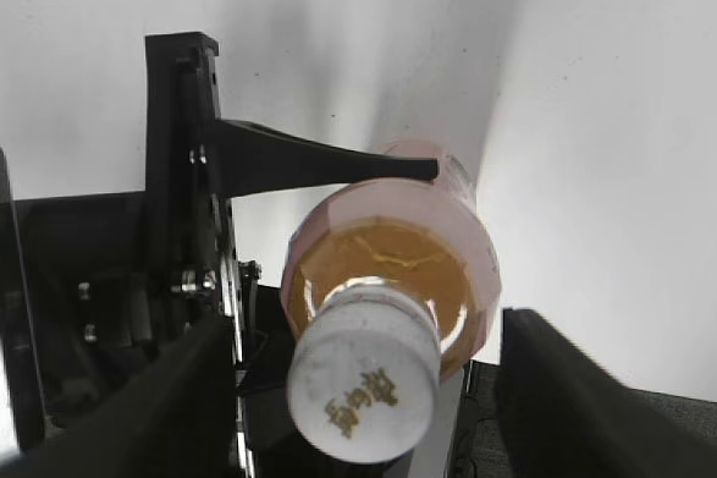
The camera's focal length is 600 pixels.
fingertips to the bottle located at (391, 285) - 2 cm.
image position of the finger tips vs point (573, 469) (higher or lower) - Higher.
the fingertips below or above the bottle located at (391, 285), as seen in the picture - Below.
